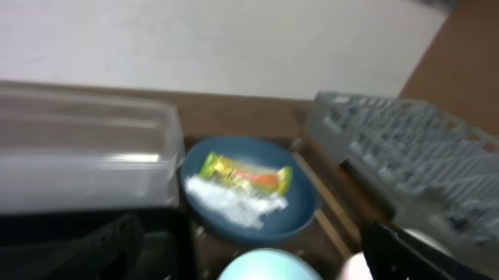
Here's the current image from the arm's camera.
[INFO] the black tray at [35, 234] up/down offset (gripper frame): 12.5 centimetres down.
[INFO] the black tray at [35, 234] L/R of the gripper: Left.
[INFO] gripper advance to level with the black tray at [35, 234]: 11.4 centimetres.
